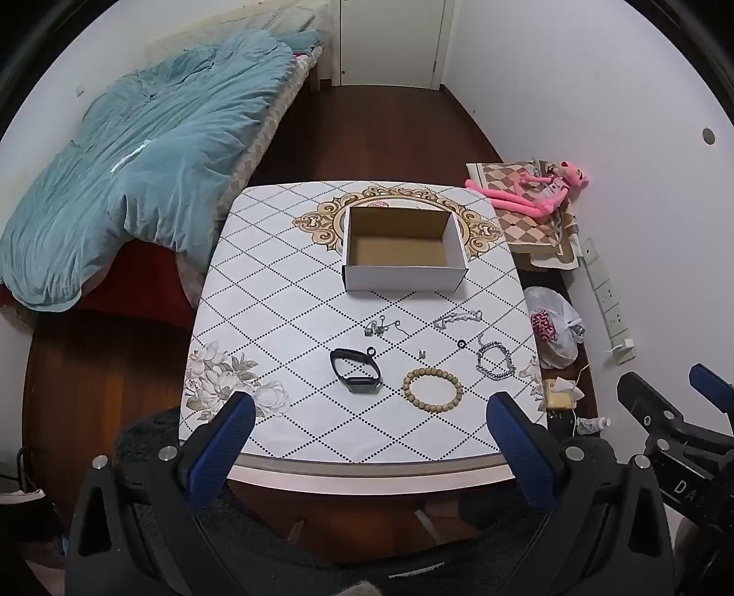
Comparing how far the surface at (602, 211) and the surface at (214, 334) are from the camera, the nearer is the surface at (214, 334).
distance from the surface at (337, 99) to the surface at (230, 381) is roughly 2.133m
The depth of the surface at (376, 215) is 0.450m.
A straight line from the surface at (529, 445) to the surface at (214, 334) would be 0.441m long.
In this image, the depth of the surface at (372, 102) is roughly 1.659m.
